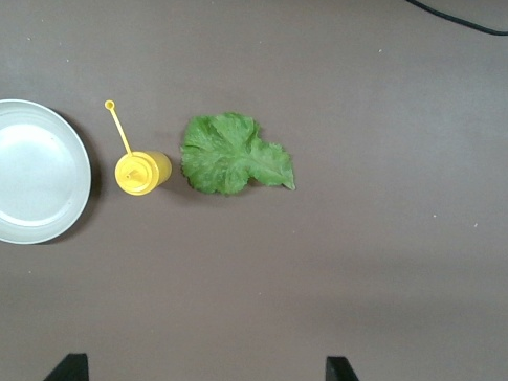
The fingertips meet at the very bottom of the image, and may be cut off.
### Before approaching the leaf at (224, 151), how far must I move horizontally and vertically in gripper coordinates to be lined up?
3 mm to the left, 106 mm up

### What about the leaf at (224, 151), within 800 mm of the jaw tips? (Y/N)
Y

